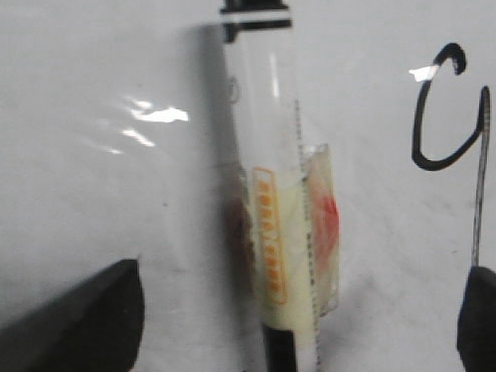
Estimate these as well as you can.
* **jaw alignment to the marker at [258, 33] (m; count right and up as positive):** (-0.009, 0.060)
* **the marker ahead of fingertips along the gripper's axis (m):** 0.008
